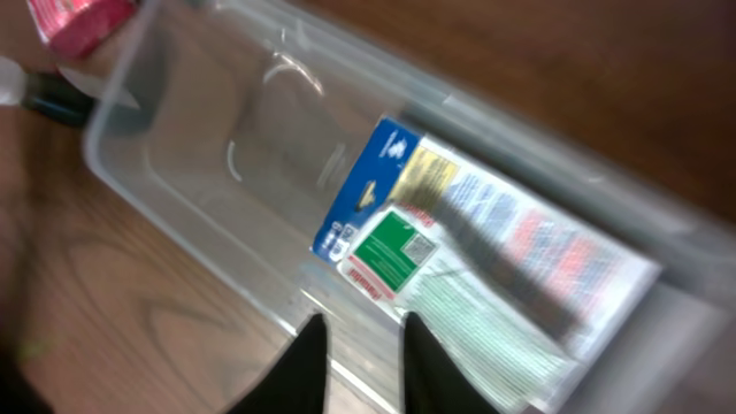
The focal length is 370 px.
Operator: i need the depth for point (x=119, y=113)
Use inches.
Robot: 13.1 inches.
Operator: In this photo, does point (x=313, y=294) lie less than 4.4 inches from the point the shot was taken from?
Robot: Nope.
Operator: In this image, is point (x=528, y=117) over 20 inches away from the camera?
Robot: Nope.
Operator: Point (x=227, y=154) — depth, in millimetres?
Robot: 300 millimetres.
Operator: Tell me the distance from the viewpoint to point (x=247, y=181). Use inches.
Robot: 11.6 inches.
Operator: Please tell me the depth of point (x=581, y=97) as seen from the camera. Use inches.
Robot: 8.8 inches.
